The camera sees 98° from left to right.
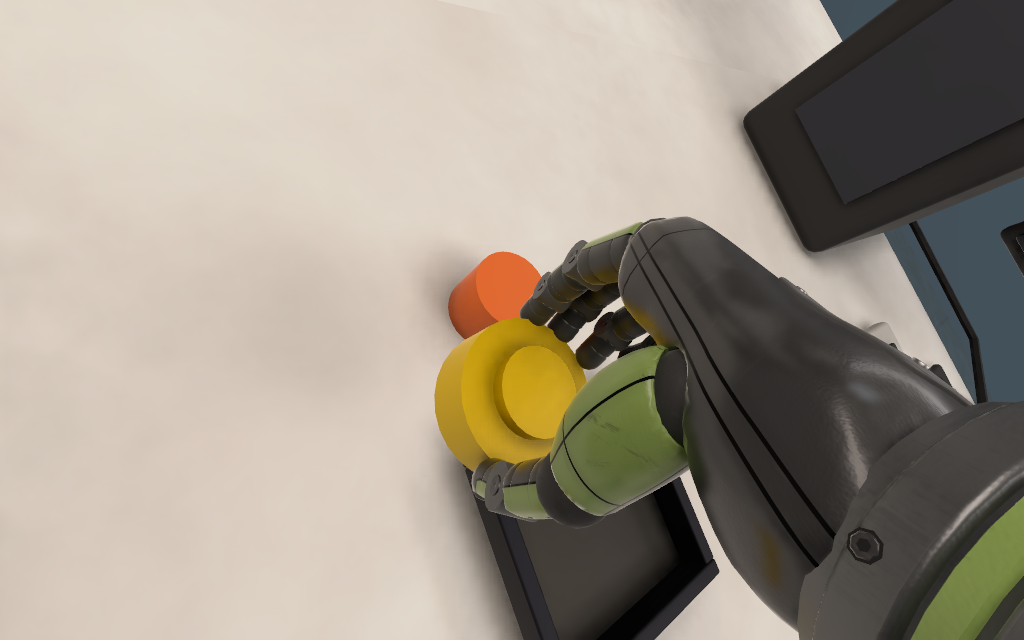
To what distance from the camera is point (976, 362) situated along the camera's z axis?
950 millimetres

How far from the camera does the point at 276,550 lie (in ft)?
0.804

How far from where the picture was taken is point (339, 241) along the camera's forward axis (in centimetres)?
32.2

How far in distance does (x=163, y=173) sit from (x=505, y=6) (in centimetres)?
41.9

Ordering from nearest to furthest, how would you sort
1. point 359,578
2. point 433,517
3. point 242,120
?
point 359,578 < point 433,517 < point 242,120

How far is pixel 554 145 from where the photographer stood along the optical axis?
481 mm

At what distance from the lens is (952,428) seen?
59 millimetres

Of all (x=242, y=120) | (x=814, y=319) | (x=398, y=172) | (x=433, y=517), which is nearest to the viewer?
(x=814, y=319)

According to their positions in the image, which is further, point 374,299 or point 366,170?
point 366,170

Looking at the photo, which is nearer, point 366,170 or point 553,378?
point 553,378

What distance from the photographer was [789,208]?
2.326ft

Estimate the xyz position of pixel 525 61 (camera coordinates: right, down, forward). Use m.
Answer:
(0.015, -0.292, 0.503)

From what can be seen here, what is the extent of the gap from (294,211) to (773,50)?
3.585 ft

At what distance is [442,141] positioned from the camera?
0.402 metres

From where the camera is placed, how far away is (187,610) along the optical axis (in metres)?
0.220

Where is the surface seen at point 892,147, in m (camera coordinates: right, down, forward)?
(0.505, -0.229, 0.591)

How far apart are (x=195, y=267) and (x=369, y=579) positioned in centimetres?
21.4

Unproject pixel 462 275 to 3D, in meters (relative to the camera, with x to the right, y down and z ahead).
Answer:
(-0.041, -0.037, 0.366)

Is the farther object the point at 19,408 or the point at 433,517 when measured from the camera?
the point at 433,517

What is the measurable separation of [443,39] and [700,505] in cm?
51.7

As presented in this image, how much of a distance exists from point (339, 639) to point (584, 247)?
0.250 meters

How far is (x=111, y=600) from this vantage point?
20.8cm

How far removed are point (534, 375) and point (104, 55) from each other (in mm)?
341
